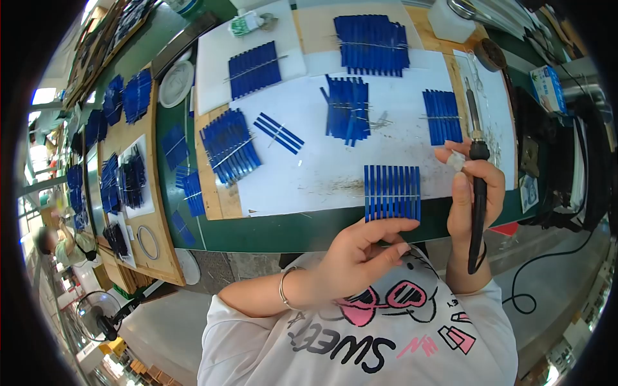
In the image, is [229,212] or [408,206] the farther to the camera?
[229,212]

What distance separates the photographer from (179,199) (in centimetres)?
28.8

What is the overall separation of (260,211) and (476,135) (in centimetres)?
26.1

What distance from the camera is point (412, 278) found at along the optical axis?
0.25 metres

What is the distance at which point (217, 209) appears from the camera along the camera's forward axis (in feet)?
0.83

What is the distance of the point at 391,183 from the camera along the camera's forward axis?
0.21 m

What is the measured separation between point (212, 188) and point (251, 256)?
1016mm

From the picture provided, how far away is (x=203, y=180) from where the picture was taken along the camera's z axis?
0.821 feet

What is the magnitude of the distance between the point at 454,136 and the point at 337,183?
0.530 ft

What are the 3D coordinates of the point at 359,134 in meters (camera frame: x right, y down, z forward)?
(0.043, -0.069, 0.215)

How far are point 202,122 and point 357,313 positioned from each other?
1.090 ft

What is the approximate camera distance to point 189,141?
0.884ft

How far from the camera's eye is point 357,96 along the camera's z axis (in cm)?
20.6

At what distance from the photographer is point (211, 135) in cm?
23.1

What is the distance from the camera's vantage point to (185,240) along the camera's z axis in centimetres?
30.4

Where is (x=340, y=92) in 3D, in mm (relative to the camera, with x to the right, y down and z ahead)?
(22, -119, 206)

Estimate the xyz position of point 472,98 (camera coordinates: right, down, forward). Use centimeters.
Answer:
(15.0, -9.7, 13.6)

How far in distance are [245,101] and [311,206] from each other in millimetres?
160

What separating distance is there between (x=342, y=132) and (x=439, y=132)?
12.0 cm
